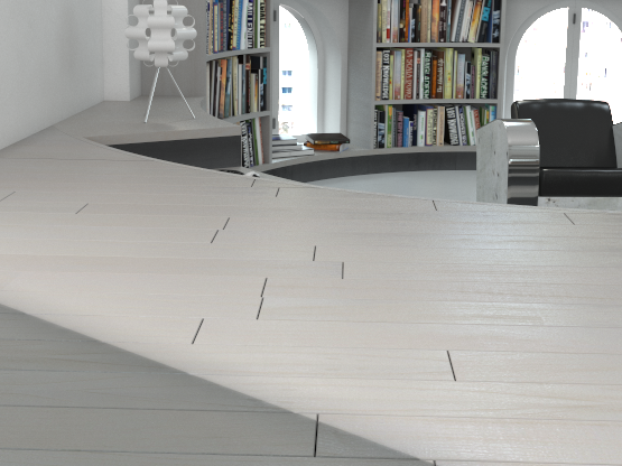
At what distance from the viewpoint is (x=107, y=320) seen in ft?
5.90

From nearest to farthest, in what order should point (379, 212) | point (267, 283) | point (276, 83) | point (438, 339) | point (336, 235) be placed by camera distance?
point (438, 339), point (267, 283), point (336, 235), point (379, 212), point (276, 83)

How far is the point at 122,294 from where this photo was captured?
1.95 metres

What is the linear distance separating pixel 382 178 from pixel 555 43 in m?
25.7

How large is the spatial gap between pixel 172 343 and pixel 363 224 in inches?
36.5

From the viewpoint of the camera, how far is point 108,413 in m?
1.42

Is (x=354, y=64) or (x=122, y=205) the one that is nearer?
(x=122, y=205)

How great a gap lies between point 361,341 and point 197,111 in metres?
3.07

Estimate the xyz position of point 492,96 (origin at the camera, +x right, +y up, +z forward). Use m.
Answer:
(1.28, 0.96, 6.95)

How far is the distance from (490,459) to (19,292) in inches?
41.0

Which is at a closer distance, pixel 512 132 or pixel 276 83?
pixel 512 132

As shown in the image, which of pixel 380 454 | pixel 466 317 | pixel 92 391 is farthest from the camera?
pixel 466 317

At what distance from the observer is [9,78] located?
3.60m

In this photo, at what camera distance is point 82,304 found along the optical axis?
6.19 ft

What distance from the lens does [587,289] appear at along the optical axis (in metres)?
2.01

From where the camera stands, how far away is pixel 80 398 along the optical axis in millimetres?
1473

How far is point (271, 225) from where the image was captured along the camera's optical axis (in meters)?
2.50

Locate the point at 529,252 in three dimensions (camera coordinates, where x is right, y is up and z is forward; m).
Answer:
(0.50, -0.04, 2.28)

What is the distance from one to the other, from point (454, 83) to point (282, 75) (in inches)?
820

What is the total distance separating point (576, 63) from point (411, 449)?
6334mm

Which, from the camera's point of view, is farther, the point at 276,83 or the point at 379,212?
the point at 276,83

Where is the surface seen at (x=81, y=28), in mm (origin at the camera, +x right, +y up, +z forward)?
(-1052, 937, 4515)

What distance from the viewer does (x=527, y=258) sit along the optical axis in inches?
88.0
